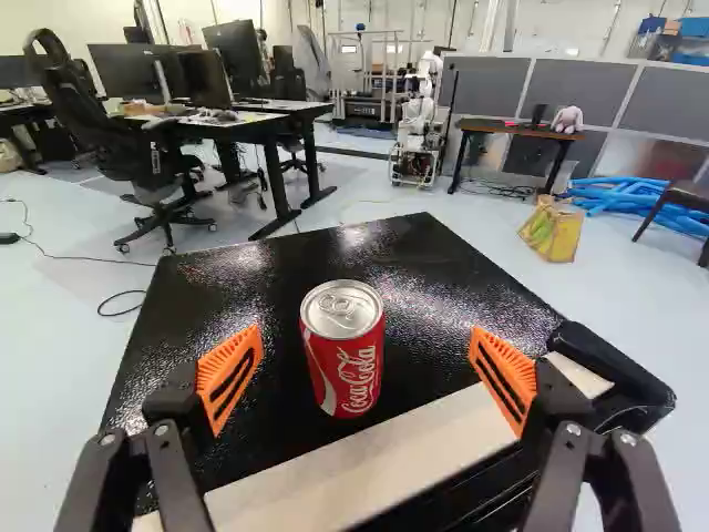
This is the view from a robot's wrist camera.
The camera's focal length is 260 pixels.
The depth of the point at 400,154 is 282.2 cm.
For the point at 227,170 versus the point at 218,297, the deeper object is the point at 227,170.
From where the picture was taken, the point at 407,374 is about 25.7 cm away.
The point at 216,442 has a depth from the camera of 20.7 cm.
